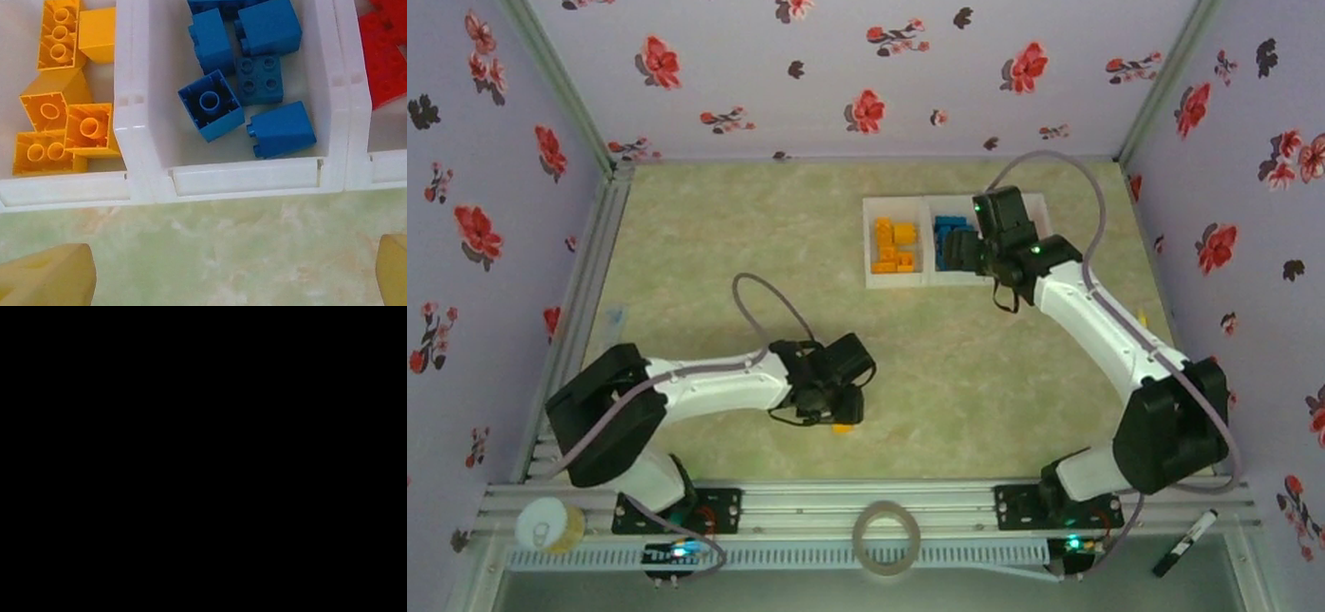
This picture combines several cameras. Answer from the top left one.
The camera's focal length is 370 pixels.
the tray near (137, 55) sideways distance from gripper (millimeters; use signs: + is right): -55
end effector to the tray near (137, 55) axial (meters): 0.144
